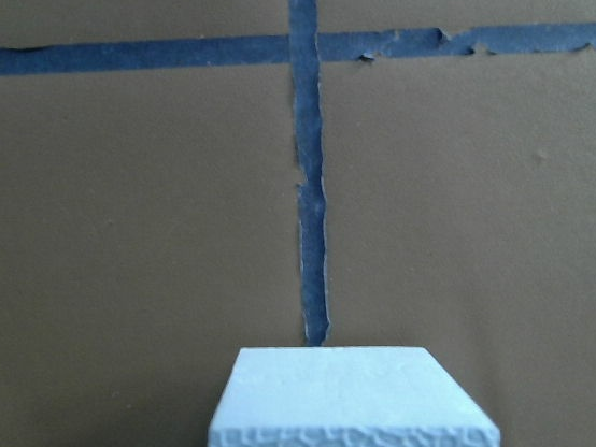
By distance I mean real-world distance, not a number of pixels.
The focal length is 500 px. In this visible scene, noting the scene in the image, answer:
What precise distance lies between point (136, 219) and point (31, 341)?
0.055 m

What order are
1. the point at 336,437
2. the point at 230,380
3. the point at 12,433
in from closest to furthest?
the point at 336,437, the point at 230,380, the point at 12,433

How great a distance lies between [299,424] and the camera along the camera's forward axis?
0.314 feet

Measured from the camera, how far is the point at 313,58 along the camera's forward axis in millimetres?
173

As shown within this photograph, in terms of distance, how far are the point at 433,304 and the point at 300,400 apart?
7.9 centimetres

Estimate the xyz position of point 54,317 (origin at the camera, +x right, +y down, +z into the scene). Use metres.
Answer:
(-0.084, 0.032, 0.169)

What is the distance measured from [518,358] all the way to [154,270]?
0.129 m

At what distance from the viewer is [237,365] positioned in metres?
0.131

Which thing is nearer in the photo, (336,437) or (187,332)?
(336,437)

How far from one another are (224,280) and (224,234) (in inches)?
0.63

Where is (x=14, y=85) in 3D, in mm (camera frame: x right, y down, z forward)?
(-98, -48, 171)

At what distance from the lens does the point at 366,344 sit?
0.561ft

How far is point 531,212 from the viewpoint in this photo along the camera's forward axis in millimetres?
173

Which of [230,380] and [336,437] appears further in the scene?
[230,380]

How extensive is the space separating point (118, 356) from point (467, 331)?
0.394 feet

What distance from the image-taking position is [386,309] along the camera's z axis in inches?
6.74

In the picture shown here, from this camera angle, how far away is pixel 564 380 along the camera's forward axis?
172 millimetres

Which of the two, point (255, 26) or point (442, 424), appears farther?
point (255, 26)

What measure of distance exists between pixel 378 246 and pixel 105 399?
10.7 cm

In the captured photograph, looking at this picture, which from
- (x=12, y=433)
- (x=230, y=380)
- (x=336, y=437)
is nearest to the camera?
(x=336, y=437)

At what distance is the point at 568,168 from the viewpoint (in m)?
0.174

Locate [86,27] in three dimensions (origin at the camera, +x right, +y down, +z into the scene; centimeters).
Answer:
(-7.3, -6.8, 17.2)

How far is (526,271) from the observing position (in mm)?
172
